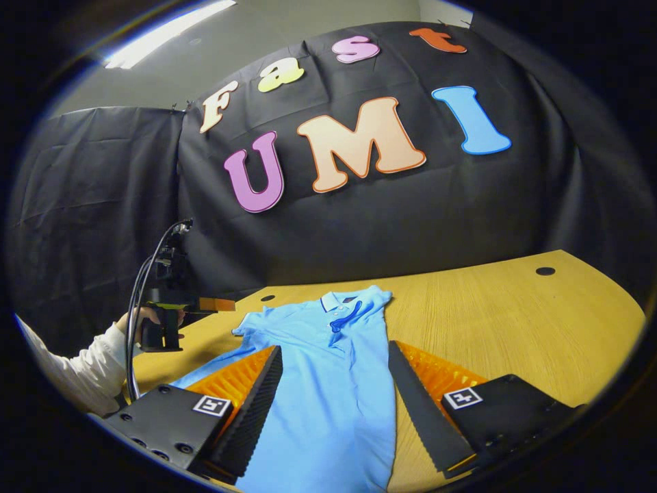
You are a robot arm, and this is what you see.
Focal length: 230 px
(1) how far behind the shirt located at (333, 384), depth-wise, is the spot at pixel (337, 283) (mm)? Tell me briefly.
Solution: 476 millimetres farther.
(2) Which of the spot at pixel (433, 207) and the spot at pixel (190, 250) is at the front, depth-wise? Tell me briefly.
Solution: The spot at pixel (433, 207) is nearer.
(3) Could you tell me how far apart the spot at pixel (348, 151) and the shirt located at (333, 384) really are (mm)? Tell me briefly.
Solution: Roughly 671 millimetres in a straight line.
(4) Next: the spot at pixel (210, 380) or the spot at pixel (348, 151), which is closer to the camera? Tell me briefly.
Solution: Looks like the spot at pixel (210, 380).
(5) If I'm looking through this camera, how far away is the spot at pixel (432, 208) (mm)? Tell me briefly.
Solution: Roughly 563 millimetres from the viewpoint.
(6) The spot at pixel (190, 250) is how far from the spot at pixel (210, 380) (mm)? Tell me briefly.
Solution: The distance is about 1090 millimetres.
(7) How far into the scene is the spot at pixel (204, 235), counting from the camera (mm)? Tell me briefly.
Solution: Somewhere near 900 millimetres.
